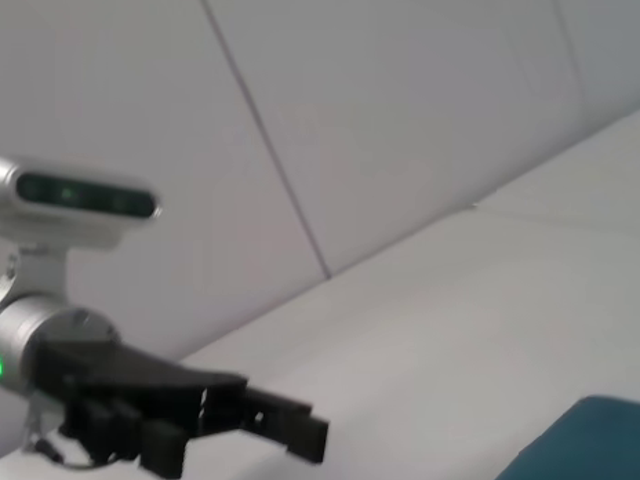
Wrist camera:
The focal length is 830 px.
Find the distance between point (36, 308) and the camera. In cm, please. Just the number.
43.2
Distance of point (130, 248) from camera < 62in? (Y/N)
Y
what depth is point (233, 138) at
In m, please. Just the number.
0.870
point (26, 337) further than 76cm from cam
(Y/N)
N
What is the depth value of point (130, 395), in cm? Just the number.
36.9
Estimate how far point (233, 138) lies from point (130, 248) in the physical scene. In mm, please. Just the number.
155
